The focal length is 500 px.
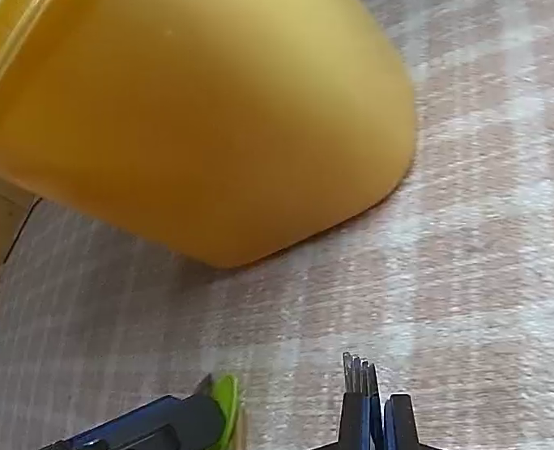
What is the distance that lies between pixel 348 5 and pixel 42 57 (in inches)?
3.99

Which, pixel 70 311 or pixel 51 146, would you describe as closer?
pixel 51 146

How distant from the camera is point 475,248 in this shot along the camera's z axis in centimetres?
14.6

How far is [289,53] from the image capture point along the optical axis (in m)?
0.13

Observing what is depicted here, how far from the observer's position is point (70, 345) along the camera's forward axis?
1.116 feet

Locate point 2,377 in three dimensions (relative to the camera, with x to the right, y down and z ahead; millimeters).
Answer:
(-301, 150, 459)

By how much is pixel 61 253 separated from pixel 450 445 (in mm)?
407

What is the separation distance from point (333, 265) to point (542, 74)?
106 mm

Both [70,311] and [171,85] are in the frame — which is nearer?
[171,85]

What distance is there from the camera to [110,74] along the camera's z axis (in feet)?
0.41

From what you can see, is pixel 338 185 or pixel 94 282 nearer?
pixel 338 185

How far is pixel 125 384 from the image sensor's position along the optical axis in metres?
0.26

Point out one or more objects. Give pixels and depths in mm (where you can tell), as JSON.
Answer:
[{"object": "tall yellow container", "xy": [199, 77], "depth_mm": 130}, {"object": "metal fork", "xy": [360, 375]}]

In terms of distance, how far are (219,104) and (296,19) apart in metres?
0.03

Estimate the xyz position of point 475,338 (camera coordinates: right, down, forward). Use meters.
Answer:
(0.057, 0.033, 0.133)

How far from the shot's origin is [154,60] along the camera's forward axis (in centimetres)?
12.2

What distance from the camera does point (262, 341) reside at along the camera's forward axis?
0.645ft

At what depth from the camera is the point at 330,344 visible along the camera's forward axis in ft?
0.56
